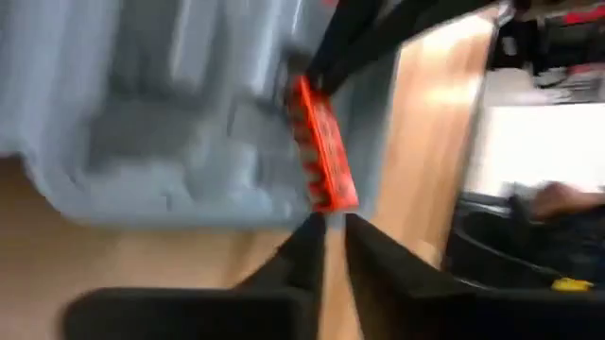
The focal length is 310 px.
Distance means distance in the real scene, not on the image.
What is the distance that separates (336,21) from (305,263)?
0.083m

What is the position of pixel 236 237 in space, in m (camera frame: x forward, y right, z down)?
(0.118, -0.026, 0.025)

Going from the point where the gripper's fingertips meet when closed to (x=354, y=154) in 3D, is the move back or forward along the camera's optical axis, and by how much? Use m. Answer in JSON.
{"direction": "forward", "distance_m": 0.045}

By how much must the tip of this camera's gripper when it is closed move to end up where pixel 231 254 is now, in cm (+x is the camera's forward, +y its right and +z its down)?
(0.8, -3.8, 1.2)

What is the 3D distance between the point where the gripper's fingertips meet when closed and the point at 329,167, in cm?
2.2

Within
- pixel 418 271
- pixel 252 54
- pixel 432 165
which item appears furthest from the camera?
pixel 432 165

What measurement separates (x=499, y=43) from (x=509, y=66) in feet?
0.201

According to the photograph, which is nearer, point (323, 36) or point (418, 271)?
point (418, 271)

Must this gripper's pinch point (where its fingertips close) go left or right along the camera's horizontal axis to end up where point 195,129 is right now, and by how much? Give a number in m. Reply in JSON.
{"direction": "left", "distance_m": 0.045}

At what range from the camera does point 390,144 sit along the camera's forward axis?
0.667ft

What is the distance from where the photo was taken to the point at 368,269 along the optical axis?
0.074 m

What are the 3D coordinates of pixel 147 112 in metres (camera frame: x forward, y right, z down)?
(0.086, -0.045, -0.017)

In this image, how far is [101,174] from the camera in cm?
7.7

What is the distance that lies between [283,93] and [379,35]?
0.041 m

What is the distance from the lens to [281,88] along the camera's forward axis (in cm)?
11.9

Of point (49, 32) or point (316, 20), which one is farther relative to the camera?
point (316, 20)

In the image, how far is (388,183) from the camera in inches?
8.11

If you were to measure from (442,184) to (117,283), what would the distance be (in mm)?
269

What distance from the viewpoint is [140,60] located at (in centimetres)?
8.2

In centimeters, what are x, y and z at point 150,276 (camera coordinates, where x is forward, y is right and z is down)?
(9.5, -4.8, 3.2)

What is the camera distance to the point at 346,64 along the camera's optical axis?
0.108 meters

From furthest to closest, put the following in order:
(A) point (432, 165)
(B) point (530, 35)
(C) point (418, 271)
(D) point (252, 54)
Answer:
(B) point (530, 35)
(A) point (432, 165)
(D) point (252, 54)
(C) point (418, 271)

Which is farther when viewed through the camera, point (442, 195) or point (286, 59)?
point (442, 195)

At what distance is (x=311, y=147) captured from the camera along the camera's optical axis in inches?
4.60

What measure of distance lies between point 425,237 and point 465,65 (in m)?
0.172

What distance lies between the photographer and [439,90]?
0.835 ft

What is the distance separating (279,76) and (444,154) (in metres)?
0.214
